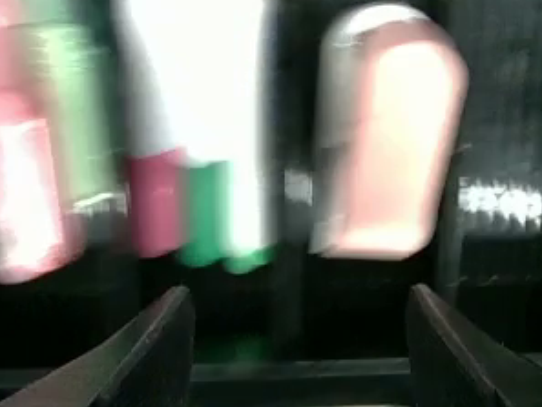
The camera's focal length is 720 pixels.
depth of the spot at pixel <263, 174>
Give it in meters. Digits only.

0.195

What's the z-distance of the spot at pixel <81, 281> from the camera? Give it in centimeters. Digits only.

21.6

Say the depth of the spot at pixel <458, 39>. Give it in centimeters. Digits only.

19.3

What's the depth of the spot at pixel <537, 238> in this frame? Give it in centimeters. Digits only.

21.7

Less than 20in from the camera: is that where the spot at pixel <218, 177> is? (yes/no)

yes

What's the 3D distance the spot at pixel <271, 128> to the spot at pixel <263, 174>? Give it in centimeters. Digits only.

1.2

